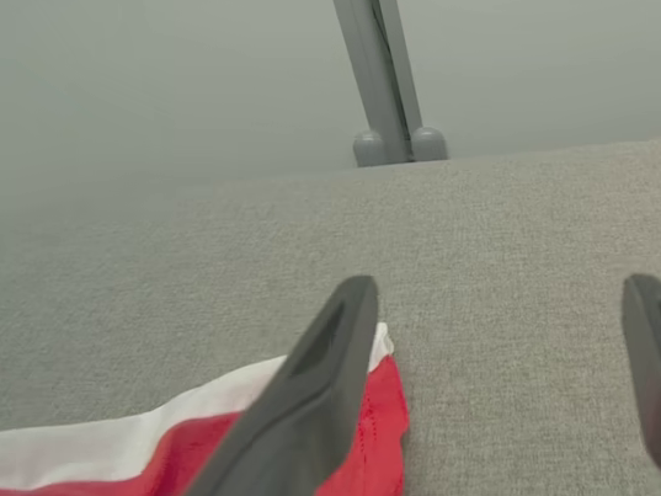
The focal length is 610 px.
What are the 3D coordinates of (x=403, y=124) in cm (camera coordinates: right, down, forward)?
(8.7, -15.0, 74.4)

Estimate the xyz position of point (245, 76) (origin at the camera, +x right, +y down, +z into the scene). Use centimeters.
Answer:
(-9.3, -19.6, 74.0)

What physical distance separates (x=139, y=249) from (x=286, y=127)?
409 millimetres

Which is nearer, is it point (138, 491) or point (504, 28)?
point (138, 491)

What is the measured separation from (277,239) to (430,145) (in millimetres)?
417

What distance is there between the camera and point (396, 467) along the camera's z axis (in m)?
0.20

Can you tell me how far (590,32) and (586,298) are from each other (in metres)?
0.46

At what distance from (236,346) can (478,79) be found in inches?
19.30

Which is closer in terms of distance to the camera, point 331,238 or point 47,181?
point 331,238

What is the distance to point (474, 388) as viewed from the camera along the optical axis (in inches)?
9.01

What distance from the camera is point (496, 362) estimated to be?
0.24 metres

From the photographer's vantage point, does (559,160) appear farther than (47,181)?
No

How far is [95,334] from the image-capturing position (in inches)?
12.83

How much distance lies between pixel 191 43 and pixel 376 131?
0.22 m

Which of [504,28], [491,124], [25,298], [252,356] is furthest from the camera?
[491,124]

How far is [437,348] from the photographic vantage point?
0.823 feet

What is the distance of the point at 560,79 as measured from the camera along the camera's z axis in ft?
2.10

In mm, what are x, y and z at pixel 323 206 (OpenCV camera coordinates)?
(-3, -25, 383)

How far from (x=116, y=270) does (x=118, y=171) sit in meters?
0.52

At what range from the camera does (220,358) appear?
285 mm

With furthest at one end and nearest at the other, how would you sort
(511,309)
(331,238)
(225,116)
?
(225,116), (331,238), (511,309)

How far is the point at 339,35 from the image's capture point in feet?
2.24

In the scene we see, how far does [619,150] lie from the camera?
35.8 cm
